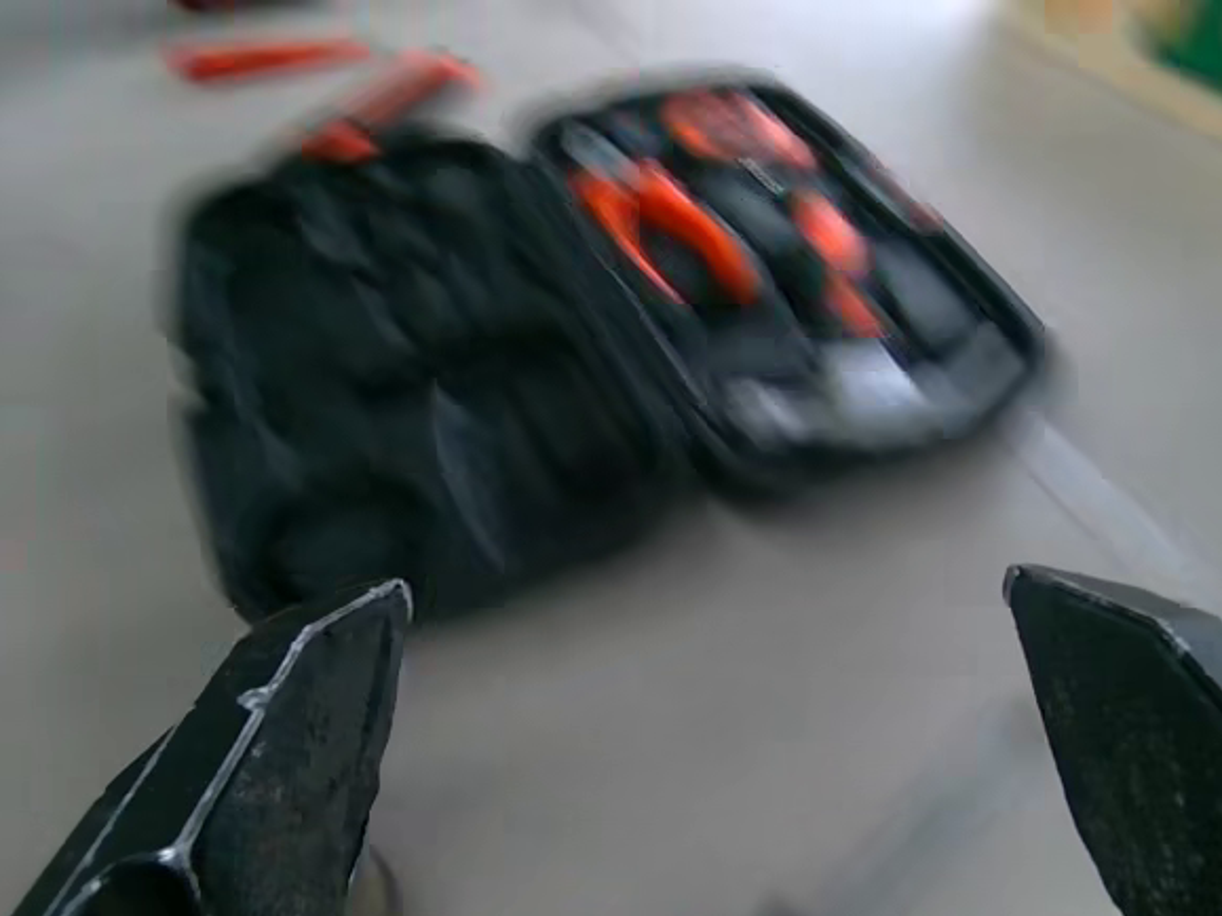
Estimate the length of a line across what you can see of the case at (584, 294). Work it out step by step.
Physical size ≈ 27.9 cm
Edges: (184, 432), (900, 186)
Size in pixels = √((900 − 184)² + (432 − 186)²) = 757 px
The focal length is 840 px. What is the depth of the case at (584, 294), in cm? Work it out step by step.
Distance = focal length × physical size / size in pixels = 840 × 27.9 / 757 = 31.0 cm
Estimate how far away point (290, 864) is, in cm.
6.9
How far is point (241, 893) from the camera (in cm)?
6.2
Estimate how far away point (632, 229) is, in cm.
32.4
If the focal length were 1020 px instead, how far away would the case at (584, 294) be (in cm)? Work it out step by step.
Distance = focal length × physical size / size in pixels = 1020 × 27.9 / 757 = 37.6 cm
